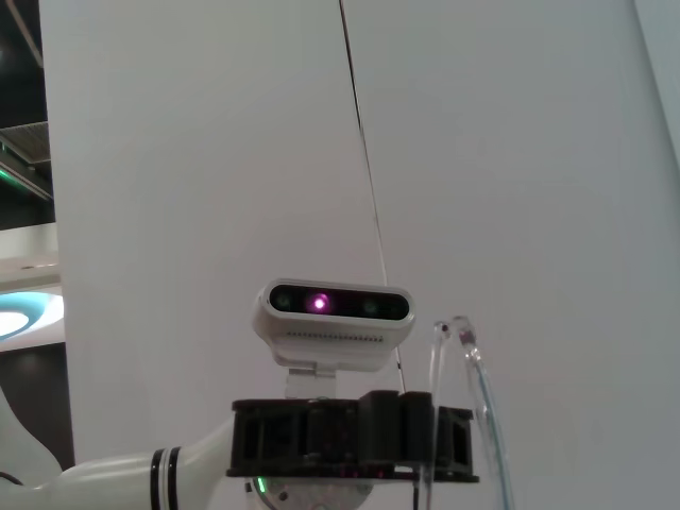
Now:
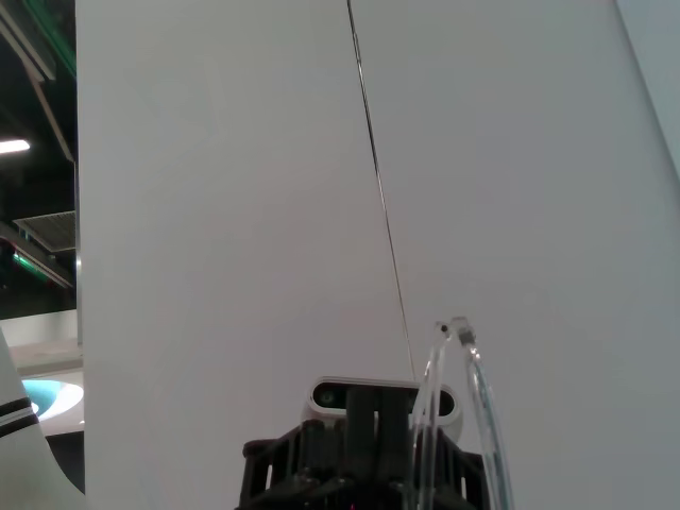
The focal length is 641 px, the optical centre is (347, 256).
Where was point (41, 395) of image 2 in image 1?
[31, 307]
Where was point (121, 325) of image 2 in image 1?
[98, 253]
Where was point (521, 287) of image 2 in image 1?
[498, 214]
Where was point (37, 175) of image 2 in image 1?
[9, 83]
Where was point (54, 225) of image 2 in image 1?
[31, 136]
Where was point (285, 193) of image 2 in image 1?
[260, 117]
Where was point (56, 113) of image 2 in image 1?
[23, 13]
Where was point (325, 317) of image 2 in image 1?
[303, 245]
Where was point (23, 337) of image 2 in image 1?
[8, 250]
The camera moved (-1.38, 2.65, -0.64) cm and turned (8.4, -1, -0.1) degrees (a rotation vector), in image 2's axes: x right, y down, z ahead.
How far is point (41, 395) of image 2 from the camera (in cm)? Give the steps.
In image 1: (31, 307)
Lens distortion: small
Corrected for the turn = (31, 307) rotated by (-8.4, 1, 0.1) degrees = (38, 402)
Disparity in y = 402 - 395 = 7 px, too small to triangulate
Depth by eye ~ 224.7 cm
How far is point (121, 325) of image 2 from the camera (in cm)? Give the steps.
In image 1: (98, 253)
Lens distortion: small
Corrected for the turn = (98, 253) rotated by (-8.4, 1, 0.1) degrees = (108, 347)
Disparity in y = 347 - 325 = 22 px
Pixels from centre = 347 - 256 = 91 px
Depth = (focal length * move down - pixels from centre * move ahead) / disparity = (641 * 2.65 - 91 * (-0.64)) / 22 = (1698.65 - (-58.24)) / 22 = 1756.89 / 22 = 79.9 cm
